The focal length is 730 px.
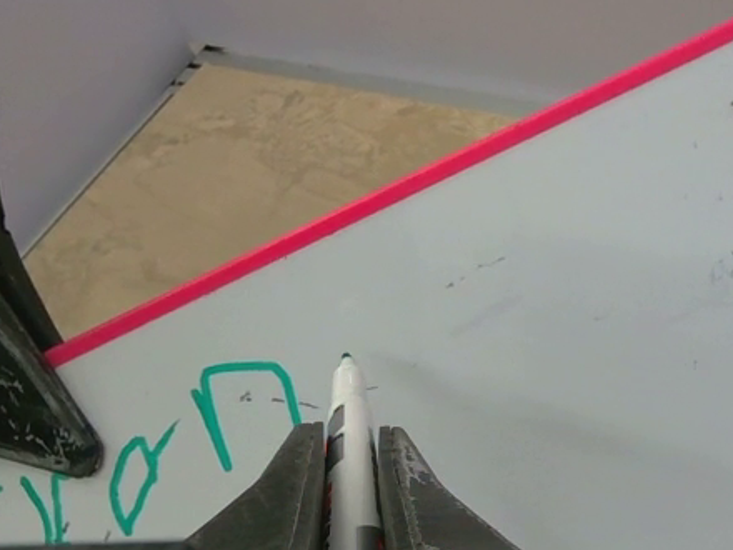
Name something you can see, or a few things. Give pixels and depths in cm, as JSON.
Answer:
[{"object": "green letters", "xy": [145, 469], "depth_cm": 20.6}, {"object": "board", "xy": [678, 294], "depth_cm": 19.6}]

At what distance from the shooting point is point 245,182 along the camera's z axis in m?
0.636

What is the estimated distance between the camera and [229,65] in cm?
76.8

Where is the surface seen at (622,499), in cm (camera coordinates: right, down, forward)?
(7.0, 6.2, 19.5)

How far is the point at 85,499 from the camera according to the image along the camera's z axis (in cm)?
20.5

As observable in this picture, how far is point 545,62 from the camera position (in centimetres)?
56.5

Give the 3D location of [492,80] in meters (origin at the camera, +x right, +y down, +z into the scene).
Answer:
(0.103, -0.158, 0.605)

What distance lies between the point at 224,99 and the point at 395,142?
21.7cm

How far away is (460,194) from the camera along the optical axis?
199mm

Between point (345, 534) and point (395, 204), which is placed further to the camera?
point (395, 204)

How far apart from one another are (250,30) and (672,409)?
2.176 feet

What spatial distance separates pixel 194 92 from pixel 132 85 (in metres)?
0.091

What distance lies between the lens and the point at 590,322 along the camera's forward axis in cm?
19.8

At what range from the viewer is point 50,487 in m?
0.204

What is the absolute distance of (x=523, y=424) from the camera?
19.8 cm

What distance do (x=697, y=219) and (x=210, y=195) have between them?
50.3 cm

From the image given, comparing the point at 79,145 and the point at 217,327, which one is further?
the point at 79,145
